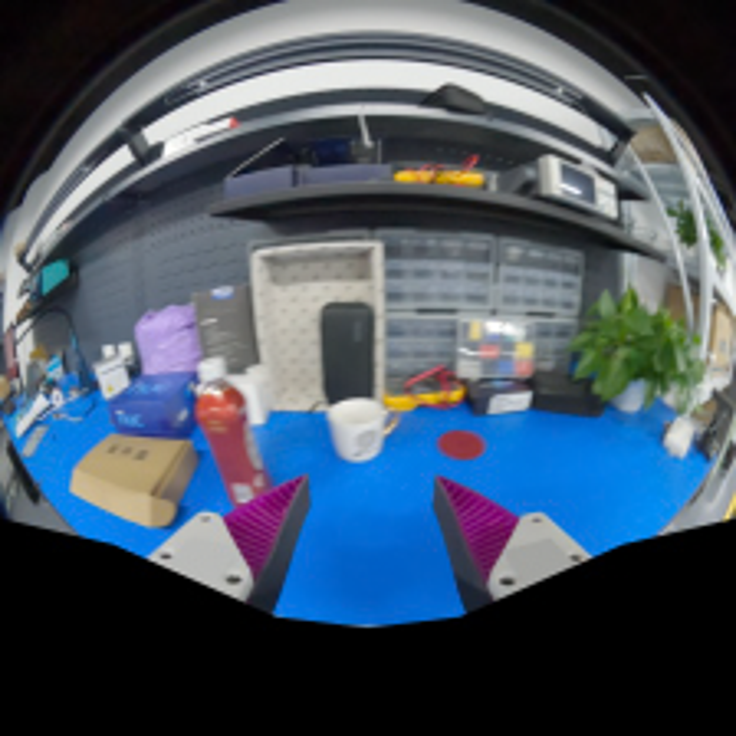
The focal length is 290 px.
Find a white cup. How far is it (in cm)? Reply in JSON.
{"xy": [359, 428], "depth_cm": 42.6}
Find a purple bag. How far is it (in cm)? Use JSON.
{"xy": [165, 340], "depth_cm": 57.2}
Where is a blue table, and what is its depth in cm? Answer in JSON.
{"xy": [395, 527], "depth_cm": 33.6}
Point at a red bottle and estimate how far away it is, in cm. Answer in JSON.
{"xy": [225, 432], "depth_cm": 29.6}
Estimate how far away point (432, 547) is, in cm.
29.9
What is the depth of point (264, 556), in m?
0.08
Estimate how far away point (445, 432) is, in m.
0.54
